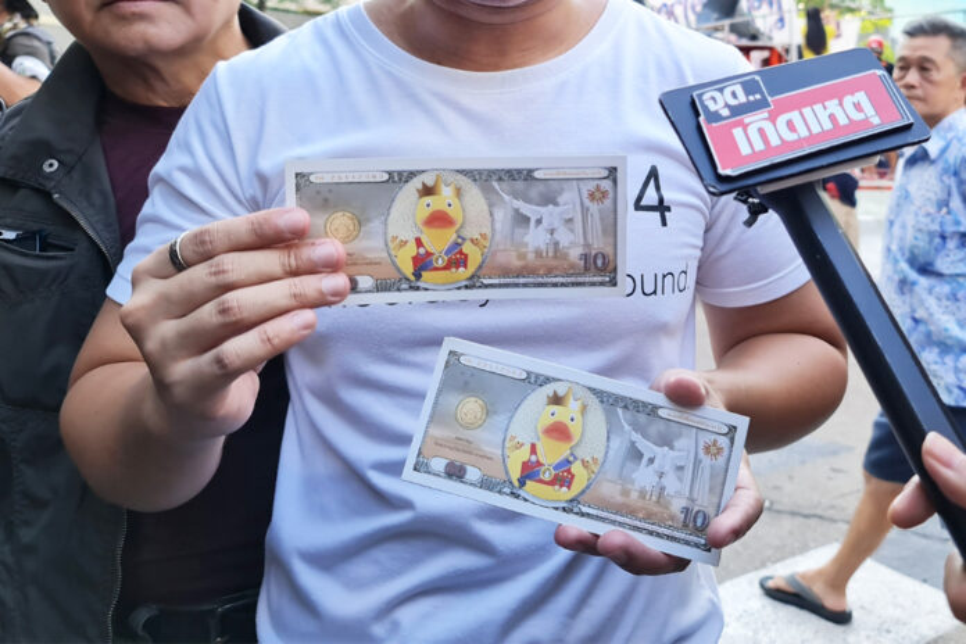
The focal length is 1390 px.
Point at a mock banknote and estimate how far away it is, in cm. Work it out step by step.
Position in the image: (575, 447)
Opposite edges: (425, 408), (733, 489)
Span in the image = sqrt((733 - 425)**2 + (489 - 408)**2) = 318 px
Actual span ~ 16.5 cm
Depth = focal length * actual span / span in the image = 1390 * 16.5 / 318 = 72.1 cm
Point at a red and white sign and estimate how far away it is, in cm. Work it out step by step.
Position in the image: (807, 124)
Opposite edges: (712, 149), (895, 96)
Span in the image = sqrt((895 - 712)**2 + (149 - 96)**2) = 191 px
Actual span ~ 8.3 cm
Depth = focal length * actual span / span in the image = 1390 * 8.3 / 191 = 60.4 cm
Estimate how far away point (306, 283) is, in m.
0.639
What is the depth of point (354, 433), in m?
0.723
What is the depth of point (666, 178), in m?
0.729
